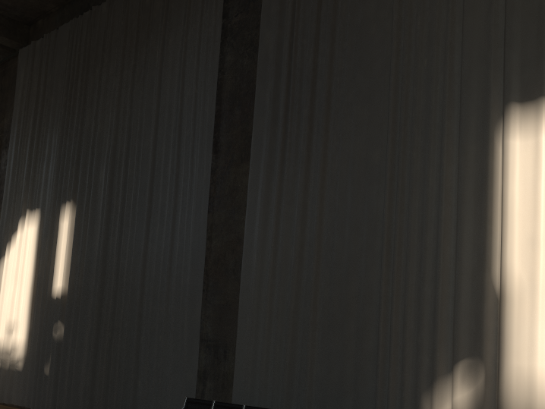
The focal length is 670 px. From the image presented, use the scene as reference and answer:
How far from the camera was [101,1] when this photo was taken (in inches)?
596

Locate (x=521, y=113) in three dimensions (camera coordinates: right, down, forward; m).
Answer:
(2.76, -1.00, 7.49)

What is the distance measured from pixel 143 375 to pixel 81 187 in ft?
14.7

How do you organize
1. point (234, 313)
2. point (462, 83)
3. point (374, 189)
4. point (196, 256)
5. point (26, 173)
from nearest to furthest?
point (462, 83), point (374, 189), point (234, 313), point (196, 256), point (26, 173)

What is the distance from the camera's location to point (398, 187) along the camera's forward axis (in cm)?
837

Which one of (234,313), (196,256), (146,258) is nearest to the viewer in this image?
(234,313)

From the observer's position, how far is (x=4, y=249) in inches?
626

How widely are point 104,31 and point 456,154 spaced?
9.07 metres

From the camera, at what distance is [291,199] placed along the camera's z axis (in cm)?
968

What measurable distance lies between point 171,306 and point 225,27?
487cm

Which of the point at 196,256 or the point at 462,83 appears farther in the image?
the point at 196,256

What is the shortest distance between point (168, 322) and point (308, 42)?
16.4ft

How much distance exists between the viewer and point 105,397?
11907 mm

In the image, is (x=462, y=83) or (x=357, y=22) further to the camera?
(x=357, y=22)

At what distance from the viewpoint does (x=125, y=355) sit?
1167 cm

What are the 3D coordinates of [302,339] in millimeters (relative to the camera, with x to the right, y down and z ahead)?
(410, 1848, 8991)

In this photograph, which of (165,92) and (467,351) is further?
(165,92)

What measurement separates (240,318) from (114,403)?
3473 mm

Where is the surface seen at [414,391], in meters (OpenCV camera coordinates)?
(1.68, 2.19, 7.64)

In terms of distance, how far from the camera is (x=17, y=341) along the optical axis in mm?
14686

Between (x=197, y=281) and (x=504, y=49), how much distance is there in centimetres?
573

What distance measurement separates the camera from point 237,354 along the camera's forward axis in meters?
9.77

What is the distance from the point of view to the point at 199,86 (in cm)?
1173
